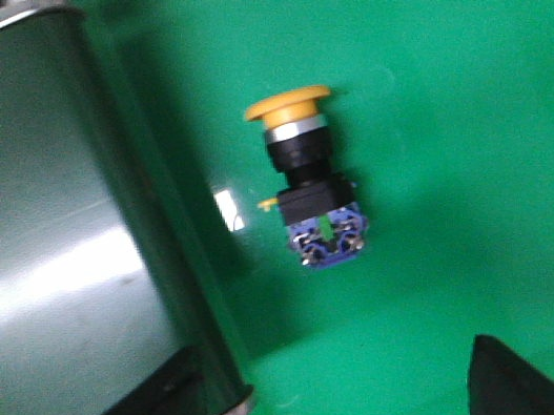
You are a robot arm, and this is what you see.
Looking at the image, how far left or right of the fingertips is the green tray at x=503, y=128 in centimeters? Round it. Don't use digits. right: eight centimetres
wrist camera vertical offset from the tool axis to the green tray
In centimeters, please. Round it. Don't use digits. up: three centimetres
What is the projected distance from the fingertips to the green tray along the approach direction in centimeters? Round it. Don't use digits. sixteen centimetres
